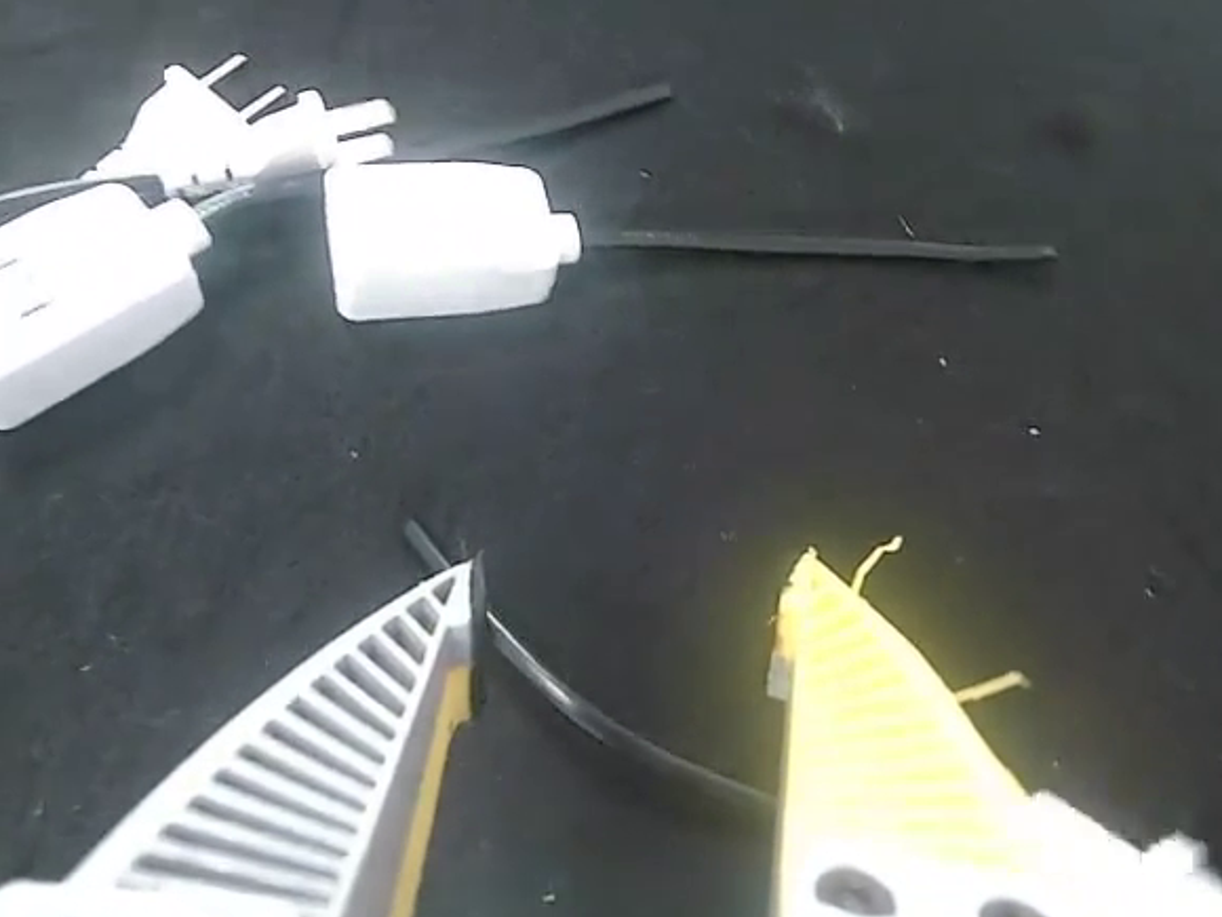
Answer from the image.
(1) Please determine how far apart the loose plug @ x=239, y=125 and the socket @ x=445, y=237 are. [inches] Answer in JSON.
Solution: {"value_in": 2.3}
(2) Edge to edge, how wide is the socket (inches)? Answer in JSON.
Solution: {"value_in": 1.4}
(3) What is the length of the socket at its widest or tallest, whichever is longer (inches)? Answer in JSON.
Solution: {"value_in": 2.3}
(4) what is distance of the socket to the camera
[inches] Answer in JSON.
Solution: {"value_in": 8.6}
